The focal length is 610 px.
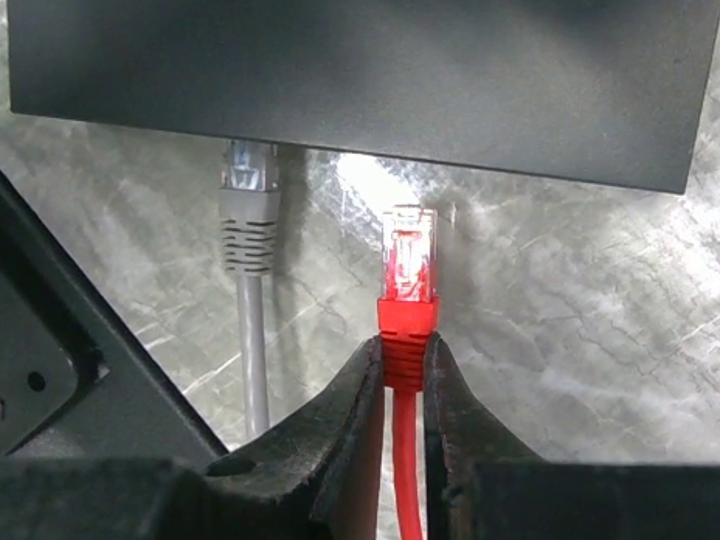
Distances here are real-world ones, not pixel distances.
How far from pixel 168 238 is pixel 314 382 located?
59mm

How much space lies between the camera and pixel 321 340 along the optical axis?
174 millimetres

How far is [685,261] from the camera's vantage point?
0.470 feet

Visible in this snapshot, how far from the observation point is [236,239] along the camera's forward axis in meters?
0.161

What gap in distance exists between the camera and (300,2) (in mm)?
133

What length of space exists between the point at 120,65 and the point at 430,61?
0.239ft

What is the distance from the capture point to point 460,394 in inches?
4.08

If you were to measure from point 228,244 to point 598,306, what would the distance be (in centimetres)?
9.7

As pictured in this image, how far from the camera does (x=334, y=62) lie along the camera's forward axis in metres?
0.134

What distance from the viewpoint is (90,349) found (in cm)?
19.3

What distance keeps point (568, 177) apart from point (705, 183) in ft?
0.136

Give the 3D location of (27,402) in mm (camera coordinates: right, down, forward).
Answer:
(-100, 40, 194)

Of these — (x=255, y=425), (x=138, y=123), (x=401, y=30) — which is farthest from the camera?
(x=255, y=425)

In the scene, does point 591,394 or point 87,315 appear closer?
point 591,394

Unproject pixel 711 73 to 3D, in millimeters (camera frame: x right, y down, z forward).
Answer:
(82, -46, 135)

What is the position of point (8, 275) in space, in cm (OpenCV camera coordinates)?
(-10.2, 0.2, 18.8)

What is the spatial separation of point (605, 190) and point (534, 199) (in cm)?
1.8

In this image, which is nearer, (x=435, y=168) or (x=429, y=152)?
(x=429, y=152)

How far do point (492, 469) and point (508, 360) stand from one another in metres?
0.132

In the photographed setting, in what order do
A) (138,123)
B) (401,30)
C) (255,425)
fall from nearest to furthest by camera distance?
(401,30), (138,123), (255,425)

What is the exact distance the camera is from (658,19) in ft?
0.374

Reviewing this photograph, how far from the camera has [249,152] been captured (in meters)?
0.155
